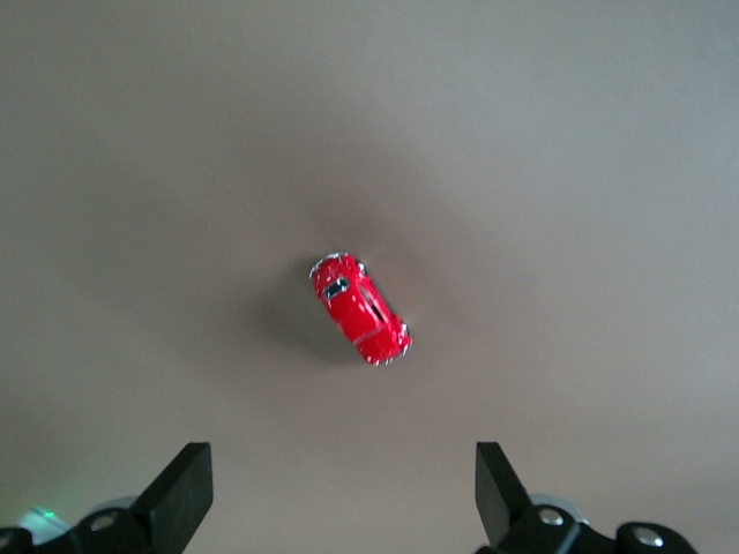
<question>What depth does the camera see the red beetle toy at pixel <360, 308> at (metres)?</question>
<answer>0.358 m</answer>
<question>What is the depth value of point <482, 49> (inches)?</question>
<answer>12.6 in</answer>
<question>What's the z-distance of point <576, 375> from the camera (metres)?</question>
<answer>0.405 m</answer>
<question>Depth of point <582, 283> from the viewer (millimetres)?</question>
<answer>374 mm</answer>
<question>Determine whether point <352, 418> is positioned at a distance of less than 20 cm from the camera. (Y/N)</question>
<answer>N</answer>
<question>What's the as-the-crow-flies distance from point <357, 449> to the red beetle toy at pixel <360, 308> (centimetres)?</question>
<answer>17.9 cm</answer>
